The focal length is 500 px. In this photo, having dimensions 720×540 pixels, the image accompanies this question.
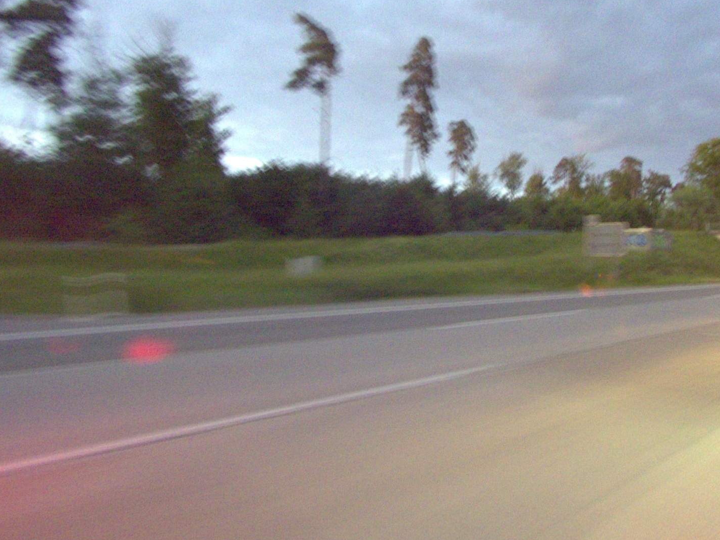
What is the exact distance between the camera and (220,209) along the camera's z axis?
4708cm

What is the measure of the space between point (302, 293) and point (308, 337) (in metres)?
8.60

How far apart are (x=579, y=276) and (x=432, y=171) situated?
4465 centimetres

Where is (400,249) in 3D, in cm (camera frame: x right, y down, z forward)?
(362, -179, 4435)

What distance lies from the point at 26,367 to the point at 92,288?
10.8m

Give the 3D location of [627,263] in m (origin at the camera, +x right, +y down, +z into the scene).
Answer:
(23.16, -0.53, 41.55)

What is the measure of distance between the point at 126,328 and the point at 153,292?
6.30m

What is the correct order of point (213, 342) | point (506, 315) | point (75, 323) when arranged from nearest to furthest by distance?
point (213, 342)
point (75, 323)
point (506, 315)

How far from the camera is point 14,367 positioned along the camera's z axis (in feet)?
25.1

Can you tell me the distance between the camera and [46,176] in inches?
1799

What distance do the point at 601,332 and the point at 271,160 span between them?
168ft

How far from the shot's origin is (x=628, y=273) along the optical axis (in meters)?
39.3

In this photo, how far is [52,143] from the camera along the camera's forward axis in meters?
43.5

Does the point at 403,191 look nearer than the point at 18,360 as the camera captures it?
No

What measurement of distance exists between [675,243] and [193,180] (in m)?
57.5

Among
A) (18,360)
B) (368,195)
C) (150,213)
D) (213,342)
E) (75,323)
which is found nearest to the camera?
(18,360)

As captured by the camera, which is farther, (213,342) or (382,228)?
(382,228)

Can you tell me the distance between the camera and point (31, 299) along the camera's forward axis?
51.0ft

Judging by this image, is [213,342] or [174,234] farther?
[174,234]

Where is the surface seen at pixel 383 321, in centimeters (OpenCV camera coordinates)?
(61, 127, 1293)

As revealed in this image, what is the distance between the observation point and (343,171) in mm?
72328

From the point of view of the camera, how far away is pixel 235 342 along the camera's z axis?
378 inches

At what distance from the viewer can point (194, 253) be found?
34936 millimetres
